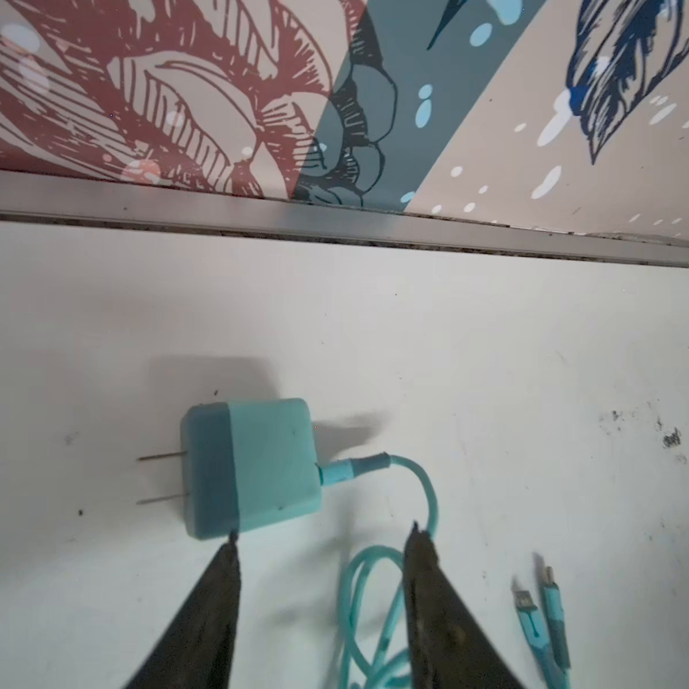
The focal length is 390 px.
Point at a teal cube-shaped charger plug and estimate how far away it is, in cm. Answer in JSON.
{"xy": [251, 460], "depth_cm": 13.4}
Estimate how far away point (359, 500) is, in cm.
17.3
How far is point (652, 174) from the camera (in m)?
0.323
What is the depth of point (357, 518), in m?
0.170
